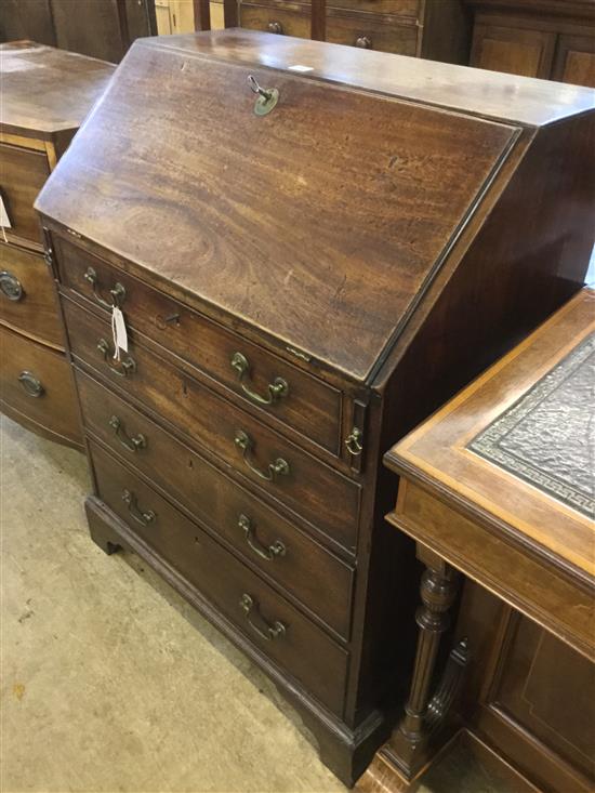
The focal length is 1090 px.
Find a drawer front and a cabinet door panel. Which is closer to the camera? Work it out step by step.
Drawer front: at (221, 428), depth ≈ 206.5 cm
Cabinet door panel: at (513, 51), depth ≈ 352.9 cm
Depths: 206.5 < 352.9
Closer: drawer front
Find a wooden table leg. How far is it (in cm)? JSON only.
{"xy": [420, 699], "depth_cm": 205.4}
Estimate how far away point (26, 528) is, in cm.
289.4
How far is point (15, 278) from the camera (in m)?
2.704
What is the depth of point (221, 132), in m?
2.013
